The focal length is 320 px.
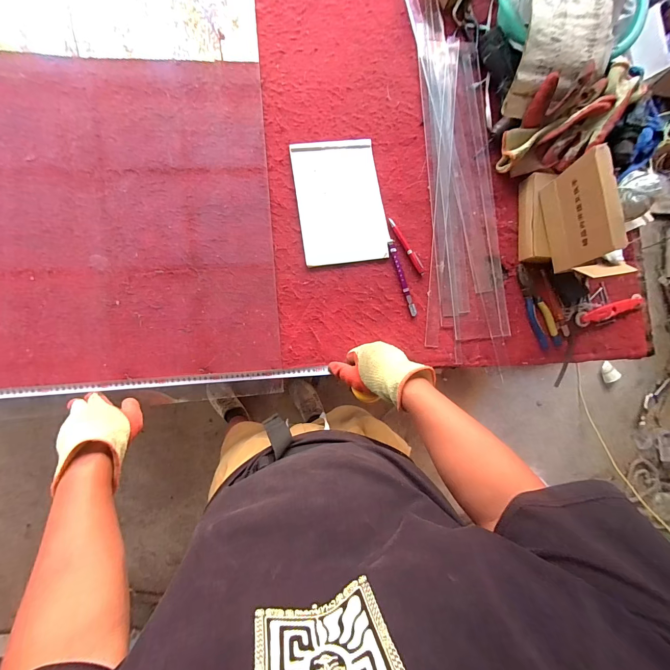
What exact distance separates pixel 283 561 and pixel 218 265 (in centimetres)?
53.3

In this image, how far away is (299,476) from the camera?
0.353 meters

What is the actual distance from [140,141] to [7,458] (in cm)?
142.5

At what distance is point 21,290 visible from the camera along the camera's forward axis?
592mm

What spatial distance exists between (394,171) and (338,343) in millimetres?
404

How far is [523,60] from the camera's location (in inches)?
25.56

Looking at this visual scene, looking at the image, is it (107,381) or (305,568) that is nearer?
(305,568)

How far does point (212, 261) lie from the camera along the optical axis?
0.644 meters

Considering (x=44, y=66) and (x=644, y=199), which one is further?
(x=644, y=199)

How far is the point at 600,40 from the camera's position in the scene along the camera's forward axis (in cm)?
65.6

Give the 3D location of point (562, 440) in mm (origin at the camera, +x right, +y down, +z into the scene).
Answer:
(1190, 550, 1683)

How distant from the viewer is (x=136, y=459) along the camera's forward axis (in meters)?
1.363

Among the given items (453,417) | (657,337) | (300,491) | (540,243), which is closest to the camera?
(300,491)

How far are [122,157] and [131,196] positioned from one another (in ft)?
0.274

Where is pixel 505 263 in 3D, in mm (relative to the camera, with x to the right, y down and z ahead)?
(385, -161, 729)

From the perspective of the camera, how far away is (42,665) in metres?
0.285

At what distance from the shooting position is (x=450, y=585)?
22.0 centimetres

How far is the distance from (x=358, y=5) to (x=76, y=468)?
1060 mm

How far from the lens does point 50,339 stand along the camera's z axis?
1.938ft

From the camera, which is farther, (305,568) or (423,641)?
(305,568)

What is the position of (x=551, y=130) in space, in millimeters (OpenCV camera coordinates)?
(466, -438, 691)

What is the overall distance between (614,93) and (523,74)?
0.643ft

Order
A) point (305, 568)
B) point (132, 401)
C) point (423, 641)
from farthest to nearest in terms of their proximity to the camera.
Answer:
point (132, 401)
point (305, 568)
point (423, 641)
